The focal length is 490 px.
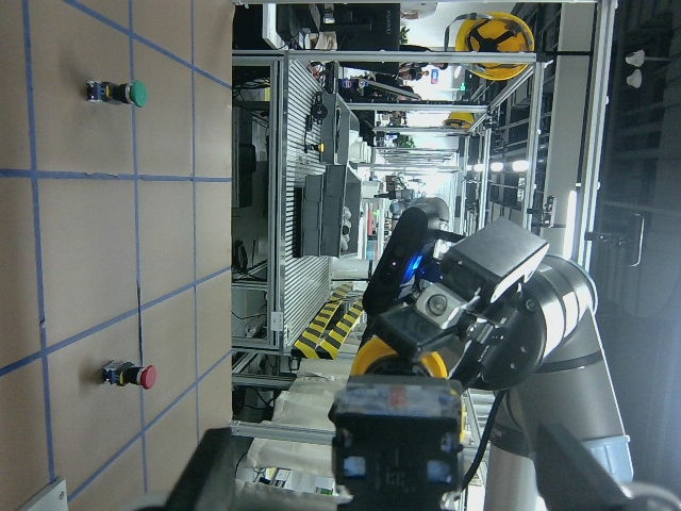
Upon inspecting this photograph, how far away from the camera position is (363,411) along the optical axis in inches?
7.93

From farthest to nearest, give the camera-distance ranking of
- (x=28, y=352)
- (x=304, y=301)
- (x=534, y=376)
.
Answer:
(x=304, y=301)
(x=28, y=352)
(x=534, y=376)

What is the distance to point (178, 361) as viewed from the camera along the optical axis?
42.42 inches

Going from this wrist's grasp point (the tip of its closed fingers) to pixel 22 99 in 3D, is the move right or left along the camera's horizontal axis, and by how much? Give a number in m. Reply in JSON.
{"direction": "left", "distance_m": 0.409}

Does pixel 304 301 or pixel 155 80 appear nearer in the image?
pixel 155 80

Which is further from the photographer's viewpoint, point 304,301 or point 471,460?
point 304,301

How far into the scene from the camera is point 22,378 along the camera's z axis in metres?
0.637

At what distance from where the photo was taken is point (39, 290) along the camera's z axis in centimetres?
65.8

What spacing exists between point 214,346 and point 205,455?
1.201 m

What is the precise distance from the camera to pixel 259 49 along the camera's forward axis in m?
1.912

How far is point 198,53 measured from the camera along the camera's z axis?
108.1 cm

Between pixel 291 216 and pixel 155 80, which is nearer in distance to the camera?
pixel 155 80

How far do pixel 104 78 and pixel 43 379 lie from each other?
456 mm

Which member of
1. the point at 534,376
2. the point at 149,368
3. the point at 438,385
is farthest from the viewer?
the point at 149,368

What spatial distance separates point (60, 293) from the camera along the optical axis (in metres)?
0.698

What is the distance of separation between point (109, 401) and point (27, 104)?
0.485 m

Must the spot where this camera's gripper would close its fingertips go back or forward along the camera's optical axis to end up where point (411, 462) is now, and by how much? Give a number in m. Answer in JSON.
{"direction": "forward", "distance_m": 0.042}

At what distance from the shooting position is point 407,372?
9.79 inches

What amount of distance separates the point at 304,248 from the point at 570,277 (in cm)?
194.8

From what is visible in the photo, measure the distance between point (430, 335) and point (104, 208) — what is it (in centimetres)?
72.0

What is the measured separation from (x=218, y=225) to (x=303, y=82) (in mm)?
1112

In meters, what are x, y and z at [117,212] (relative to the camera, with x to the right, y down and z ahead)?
(-0.377, -0.075, 0.823)

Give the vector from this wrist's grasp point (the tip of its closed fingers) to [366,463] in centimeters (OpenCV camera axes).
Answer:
(-0.3, 2.7, 4.3)

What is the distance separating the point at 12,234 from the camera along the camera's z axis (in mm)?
605

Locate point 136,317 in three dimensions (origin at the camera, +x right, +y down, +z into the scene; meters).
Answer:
(-0.377, 0.110, 0.900)

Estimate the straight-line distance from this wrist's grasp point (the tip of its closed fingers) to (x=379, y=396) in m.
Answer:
0.050

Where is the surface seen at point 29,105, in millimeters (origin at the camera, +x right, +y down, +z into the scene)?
(-396, -191, 619)
